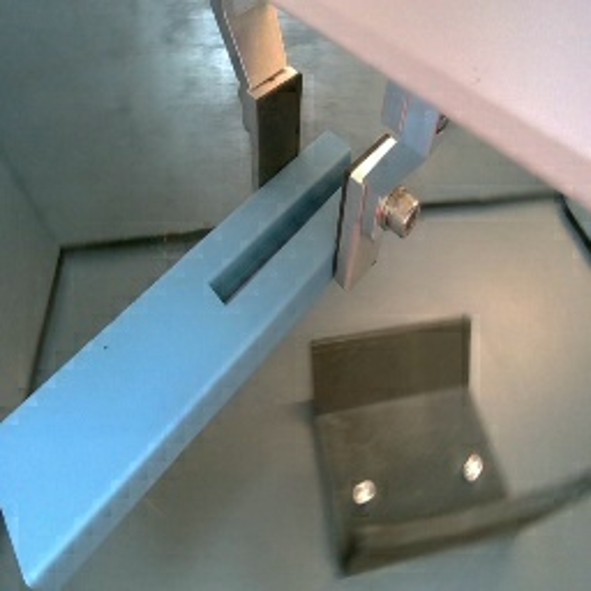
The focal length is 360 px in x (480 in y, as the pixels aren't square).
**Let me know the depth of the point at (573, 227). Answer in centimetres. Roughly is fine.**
37cm

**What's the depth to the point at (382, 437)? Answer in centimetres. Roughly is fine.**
25cm

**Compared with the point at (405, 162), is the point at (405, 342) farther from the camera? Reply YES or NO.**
YES

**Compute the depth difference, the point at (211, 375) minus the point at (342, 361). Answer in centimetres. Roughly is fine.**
-14cm

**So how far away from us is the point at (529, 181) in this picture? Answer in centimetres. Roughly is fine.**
38cm

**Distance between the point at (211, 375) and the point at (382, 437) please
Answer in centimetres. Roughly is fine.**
17cm

